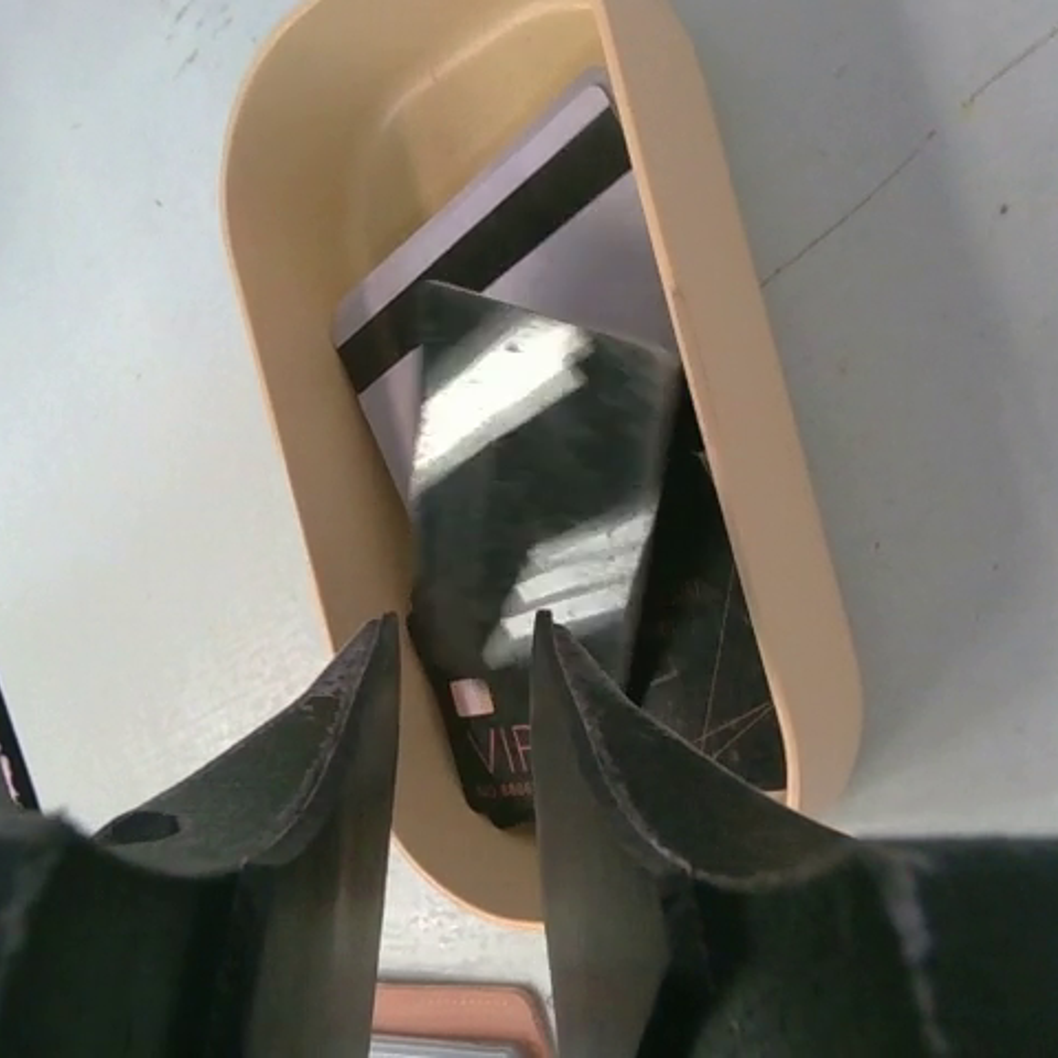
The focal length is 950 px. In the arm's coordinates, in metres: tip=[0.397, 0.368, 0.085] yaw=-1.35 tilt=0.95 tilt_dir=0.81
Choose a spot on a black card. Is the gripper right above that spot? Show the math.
Black card: at (536, 486)
Where the gripper would land: (606, 588)
Gap right in the picture ≈ -0.016 m
Gap up in the picture ≈ 0.019 m
Picture right, in the arm's axes = (cos(yaw), sin(yaw)) = (cos(-1.35), sin(-1.35)) = (0.219, -0.976)
Picture up, in the arm's axes = (-sin(yaw), cos(yaw)) = (0.976, 0.219)
Move = gap right × picture right + gap up × picture up = -0.016 × (0.219, -0.976) + 0.019 × (0.976, 0.219) = (0.015, 0.020) m
Goal = tip + move = (0.397, 0.368) + (0.015, 0.020) = (0.412, 0.388) m
Distance to move = √(0.015² + 0.020²) = 0.025 m
Lined up (within 0.02 m)? 0.025 ≥ 0.02, so no
